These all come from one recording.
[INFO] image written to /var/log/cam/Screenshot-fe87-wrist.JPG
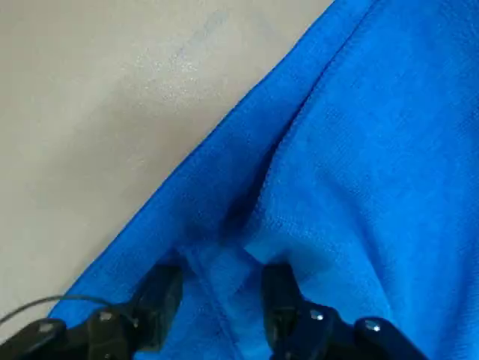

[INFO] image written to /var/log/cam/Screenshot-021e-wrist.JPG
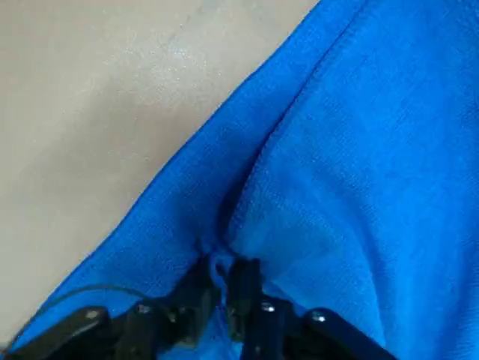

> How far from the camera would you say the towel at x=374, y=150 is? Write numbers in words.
Seventeen centimetres.
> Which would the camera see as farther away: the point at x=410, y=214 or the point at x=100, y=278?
The point at x=410, y=214.
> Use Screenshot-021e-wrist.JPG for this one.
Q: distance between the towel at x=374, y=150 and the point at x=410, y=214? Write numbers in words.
Five centimetres.
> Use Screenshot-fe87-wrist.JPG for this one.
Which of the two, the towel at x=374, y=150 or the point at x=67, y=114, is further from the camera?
The towel at x=374, y=150.
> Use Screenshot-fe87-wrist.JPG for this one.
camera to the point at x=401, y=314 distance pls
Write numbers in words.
Nineteen centimetres.
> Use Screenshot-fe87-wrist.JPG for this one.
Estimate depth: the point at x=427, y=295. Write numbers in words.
Twenty centimetres.
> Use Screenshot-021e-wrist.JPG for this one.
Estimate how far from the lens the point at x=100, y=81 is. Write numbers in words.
Fourteen centimetres.
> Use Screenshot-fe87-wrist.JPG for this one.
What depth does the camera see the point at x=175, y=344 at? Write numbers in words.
Seventeen centimetres.
